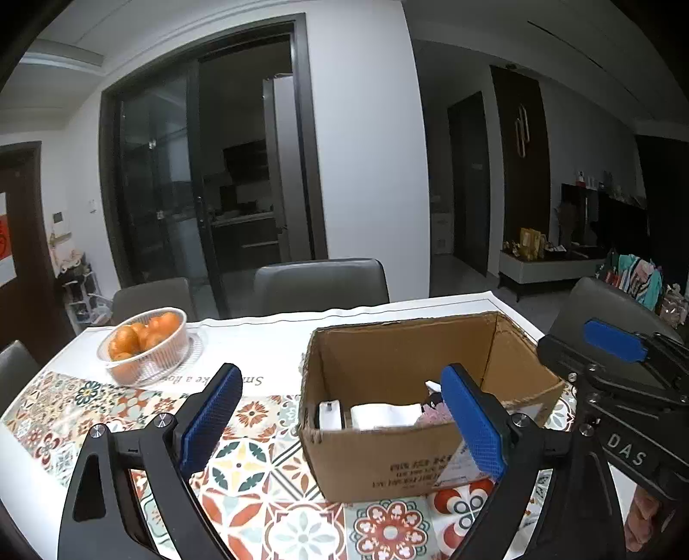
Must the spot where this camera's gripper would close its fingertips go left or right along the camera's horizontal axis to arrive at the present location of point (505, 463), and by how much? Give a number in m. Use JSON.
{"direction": "right", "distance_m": 0.049}

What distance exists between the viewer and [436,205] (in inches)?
135.85

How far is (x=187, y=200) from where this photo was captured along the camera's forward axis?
1.386 meters

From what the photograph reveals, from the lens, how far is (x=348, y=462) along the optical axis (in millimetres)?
180

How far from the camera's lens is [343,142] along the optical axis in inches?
47.79

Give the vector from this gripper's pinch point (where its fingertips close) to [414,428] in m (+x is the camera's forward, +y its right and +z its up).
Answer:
(0.032, 0.051, -0.059)

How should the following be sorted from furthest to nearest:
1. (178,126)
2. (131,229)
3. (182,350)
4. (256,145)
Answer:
(256,145) > (131,229) > (178,126) > (182,350)

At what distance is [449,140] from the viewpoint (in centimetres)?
298.6

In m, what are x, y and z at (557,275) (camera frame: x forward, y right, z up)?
(1.896, 2.056, 0.171)

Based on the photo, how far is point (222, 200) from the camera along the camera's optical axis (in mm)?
3306

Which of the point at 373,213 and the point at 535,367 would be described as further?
the point at 373,213

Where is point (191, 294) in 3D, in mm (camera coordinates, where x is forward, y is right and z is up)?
(719, -457, -3)

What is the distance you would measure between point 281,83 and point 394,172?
91.2 centimetres

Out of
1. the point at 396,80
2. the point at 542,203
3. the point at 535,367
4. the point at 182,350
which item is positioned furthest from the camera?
the point at 542,203

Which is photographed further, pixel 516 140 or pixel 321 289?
pixel 516 140

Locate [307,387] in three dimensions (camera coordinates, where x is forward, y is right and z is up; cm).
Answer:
(21.8, -2.9, -8.1)

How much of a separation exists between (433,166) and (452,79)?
1338mm

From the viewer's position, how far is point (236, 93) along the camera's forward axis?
2349 millimetres

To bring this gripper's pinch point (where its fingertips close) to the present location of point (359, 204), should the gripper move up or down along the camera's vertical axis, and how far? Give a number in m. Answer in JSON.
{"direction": "up", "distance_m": 0.503}

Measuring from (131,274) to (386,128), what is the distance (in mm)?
1967

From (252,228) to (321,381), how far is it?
325.9 cm

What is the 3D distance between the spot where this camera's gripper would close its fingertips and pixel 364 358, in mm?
186

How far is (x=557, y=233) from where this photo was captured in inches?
81.19

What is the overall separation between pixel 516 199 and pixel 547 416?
257.2 cm

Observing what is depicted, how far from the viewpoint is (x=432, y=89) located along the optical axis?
2515 mm

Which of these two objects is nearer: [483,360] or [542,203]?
[483,360]

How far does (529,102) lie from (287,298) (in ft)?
9.607
